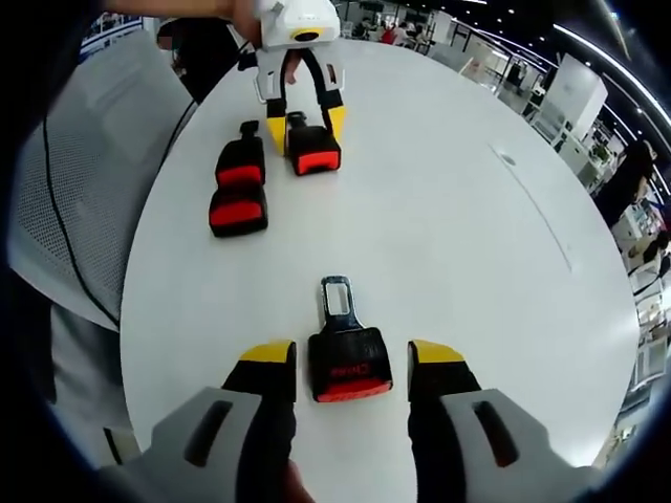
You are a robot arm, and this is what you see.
The additional distance from the camera to the point at [453, 150], beyond the point at [180, 206], is 0.12 m.
For the point at [215, 374] versus the point at [352, 190], closer to the camera is the point at [215, 374].
The real-world distance between the point at [453, 150] and the point at [517, 301] is approximately 0.26 m.
The distance of the point at [180, 206] from the point at [215, 374] is about 0.18 m.
The distance from the camera to the point at [408, 264] is 0.19 m.
From the point at [528, 318] to the point at [352, 190] it is 0.25 m.
The point at [528, 318] is at a depth of 0.18 m.
